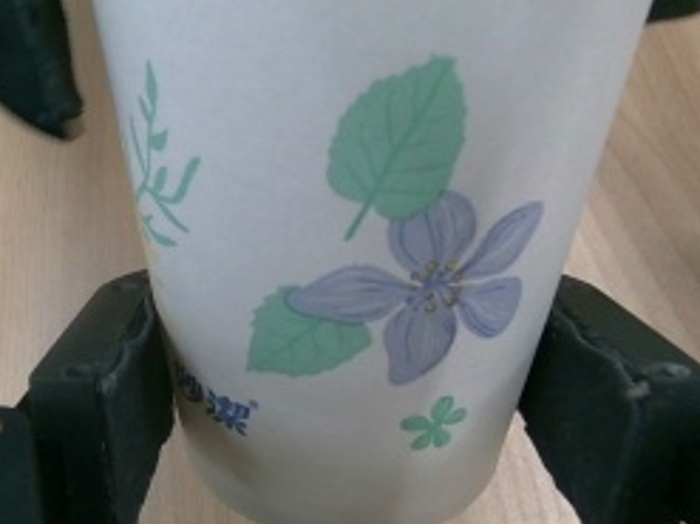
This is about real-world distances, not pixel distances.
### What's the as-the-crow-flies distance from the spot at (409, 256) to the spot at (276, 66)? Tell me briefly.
2 cm

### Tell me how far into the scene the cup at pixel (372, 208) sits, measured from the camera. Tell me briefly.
I'd estimate 6 cm.

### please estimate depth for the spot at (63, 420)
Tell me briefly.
The depth is 6 cm.

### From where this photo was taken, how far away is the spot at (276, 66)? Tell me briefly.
Close to 5 cm.

